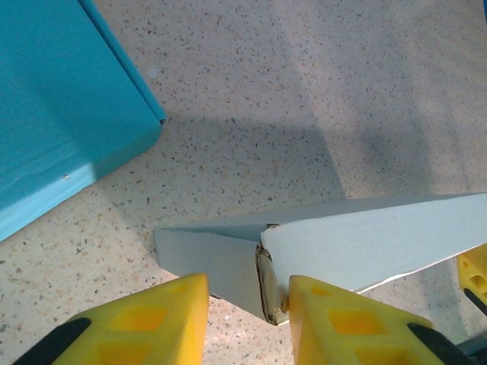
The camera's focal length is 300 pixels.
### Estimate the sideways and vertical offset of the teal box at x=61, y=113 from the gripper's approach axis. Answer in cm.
10.1 centimeters to the left and 3.4 centimeters up

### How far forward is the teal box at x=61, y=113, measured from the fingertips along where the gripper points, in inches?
3.5 inches

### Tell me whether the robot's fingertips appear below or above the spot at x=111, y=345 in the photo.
above

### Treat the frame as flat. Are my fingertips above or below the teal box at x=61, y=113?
below

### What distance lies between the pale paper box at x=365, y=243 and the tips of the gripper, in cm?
5.8 centimeters

